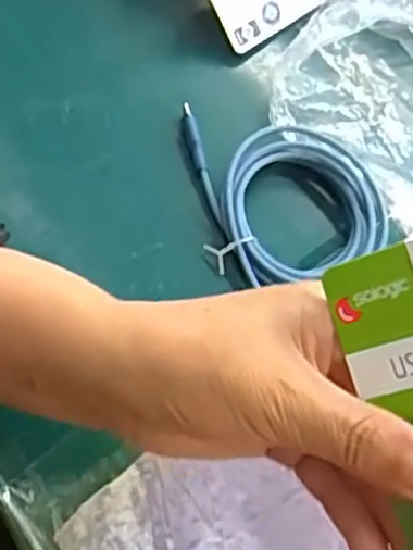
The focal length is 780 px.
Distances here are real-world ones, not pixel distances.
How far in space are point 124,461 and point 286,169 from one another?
17.2cm

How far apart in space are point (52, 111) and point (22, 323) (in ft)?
0.588

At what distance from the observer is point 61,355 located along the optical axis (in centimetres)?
27.2

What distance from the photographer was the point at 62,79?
425 mm

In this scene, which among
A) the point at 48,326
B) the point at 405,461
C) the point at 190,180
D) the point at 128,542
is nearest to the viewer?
the point at 405,461

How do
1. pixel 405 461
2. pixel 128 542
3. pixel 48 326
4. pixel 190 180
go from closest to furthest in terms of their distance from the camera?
pixel 405 461, pixel 48 326, pixel 128 542, pixel 190 180

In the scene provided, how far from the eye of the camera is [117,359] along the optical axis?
10.39 inches

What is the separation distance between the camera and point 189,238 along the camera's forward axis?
396 mm

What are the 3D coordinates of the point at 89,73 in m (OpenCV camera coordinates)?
(-0.065, -0.113, 0.428)

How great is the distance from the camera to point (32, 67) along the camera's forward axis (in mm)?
429

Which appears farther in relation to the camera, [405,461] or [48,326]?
[48,326]

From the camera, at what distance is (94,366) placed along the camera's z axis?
0.267m

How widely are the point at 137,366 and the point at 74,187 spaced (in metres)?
0.172

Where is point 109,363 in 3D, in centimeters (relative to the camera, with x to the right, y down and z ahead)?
(-3.3, 2.9, 26.5)

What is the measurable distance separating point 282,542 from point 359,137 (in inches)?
8.35

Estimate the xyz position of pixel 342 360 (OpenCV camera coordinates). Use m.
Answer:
(0.045, 0.028, 0.268)

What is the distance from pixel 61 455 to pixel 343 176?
0.656 ft

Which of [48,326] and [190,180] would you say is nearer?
[48,326]

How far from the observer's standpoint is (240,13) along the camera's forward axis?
17.11 inches

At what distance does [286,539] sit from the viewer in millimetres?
350

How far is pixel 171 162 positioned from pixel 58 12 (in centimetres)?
11.7

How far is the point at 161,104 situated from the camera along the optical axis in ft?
1.408

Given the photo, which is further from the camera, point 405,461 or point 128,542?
point 128,542
